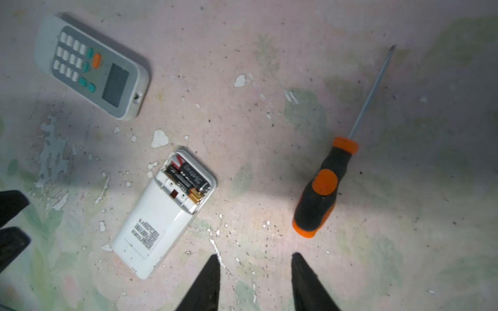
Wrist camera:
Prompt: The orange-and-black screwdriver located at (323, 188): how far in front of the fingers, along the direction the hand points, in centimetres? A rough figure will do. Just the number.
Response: 5

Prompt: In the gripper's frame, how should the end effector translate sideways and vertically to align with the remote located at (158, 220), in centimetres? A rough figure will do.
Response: left by 9 / down by 4

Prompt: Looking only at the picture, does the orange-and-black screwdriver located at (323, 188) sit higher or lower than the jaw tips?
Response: higher

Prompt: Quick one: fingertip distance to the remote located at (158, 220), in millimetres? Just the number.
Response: 120

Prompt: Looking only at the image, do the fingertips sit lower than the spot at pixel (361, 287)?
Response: no

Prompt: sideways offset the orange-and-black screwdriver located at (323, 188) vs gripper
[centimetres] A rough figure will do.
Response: right by 5

